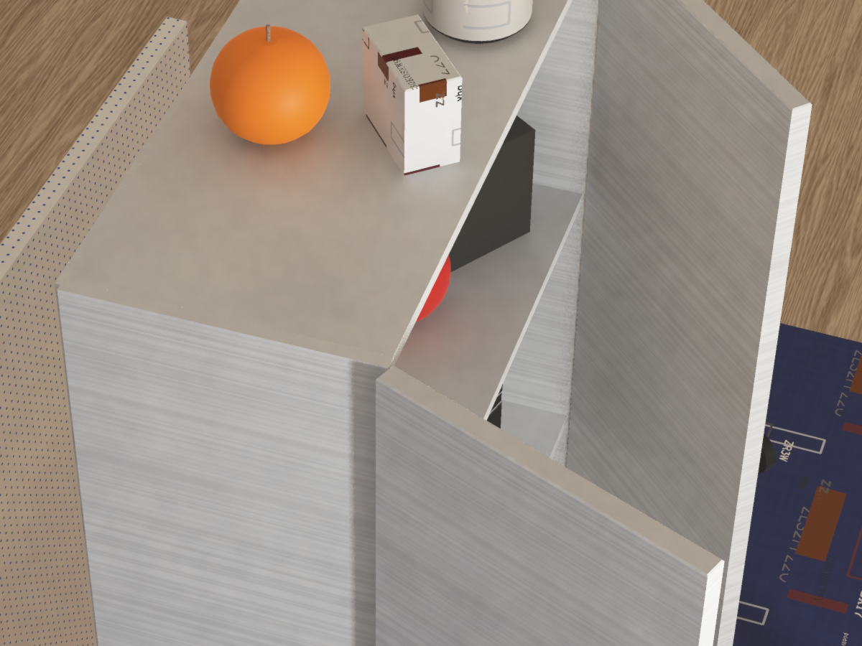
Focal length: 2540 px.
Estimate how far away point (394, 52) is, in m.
1.409
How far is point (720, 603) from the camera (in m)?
1.775
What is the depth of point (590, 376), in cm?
184.9
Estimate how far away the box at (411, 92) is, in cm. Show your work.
True span ≈ 8.9 cm
Opposite edges: (411, 16), (413, 173)
Apparent span = sqrt((413 - 411)^2 + (173 - 16)^2) = 157 px
Depth = focal length * true span / apparent span = 2540 * 8.9 / 157 = 144.0 cm
